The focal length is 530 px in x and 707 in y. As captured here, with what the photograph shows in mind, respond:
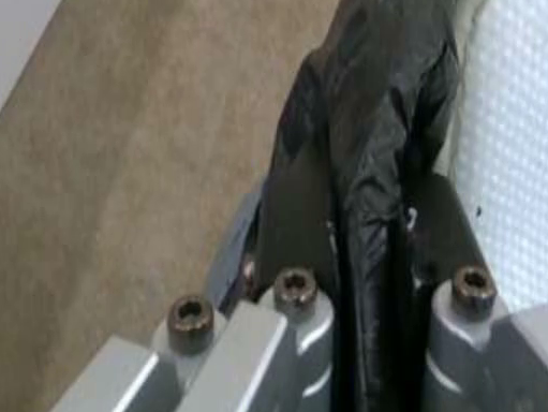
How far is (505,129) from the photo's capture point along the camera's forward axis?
140 mm

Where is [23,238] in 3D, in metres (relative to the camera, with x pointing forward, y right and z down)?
(0.577, -0.267, 0.025)

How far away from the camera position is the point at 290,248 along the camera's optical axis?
0.099 m

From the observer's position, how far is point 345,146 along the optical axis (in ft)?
0.362

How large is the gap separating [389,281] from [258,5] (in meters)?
0.789

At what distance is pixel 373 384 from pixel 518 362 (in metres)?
0.027

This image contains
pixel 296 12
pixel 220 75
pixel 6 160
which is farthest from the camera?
pixel 296 12

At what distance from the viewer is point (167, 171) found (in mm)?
668

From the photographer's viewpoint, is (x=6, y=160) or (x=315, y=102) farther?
(x=6, y=160)

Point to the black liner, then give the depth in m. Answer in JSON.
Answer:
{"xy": [367, 135], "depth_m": 0.106}

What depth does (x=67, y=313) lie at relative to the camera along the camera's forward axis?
0.561 meters

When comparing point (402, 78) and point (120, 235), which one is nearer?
point (402, 78)

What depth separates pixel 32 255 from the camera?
573 mm

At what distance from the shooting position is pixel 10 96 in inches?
25.05

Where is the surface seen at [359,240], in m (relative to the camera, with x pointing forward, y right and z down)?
(0.101, 0.017, 0.005)

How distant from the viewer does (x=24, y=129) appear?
62.7 cm
